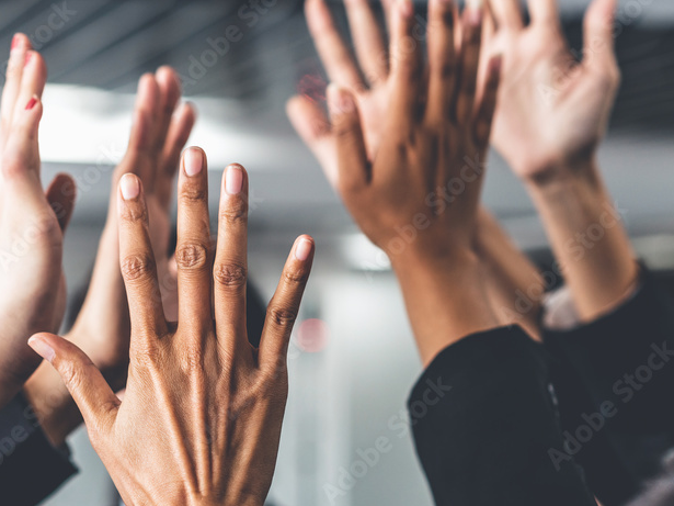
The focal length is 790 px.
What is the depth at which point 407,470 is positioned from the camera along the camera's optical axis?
24.2ft

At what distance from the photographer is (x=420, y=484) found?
24.3 feet

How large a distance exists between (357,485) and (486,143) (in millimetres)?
6631

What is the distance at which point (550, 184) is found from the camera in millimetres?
1143

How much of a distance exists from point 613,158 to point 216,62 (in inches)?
105

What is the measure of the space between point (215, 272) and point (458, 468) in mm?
381

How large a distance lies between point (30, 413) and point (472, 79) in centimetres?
60

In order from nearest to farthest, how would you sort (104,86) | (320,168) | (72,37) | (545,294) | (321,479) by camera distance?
(545,294), (72,37), (104,86), (320,168), (321,479)

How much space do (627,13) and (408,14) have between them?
2390mm

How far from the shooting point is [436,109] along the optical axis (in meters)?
0.88

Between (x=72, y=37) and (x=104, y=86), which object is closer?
(x=72, y=37)

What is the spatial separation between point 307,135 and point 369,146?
0.08 m

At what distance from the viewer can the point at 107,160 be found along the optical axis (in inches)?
155

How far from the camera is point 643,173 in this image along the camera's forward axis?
16.4ft

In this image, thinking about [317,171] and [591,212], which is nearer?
[591,212]

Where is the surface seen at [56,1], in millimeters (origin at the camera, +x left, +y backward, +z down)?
(941, -2611, -841)

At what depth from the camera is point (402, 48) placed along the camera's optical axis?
85cm

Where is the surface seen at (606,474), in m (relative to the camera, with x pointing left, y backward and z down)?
(-0.37, -1.09, 0.30)

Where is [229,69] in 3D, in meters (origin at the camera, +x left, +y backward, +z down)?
(0.47, -3.44, -0.80)

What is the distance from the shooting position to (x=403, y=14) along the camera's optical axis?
847mm

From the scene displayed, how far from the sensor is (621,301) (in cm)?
115

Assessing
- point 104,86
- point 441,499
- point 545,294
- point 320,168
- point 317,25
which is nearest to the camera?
point 441,499

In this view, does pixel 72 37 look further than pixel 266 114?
No
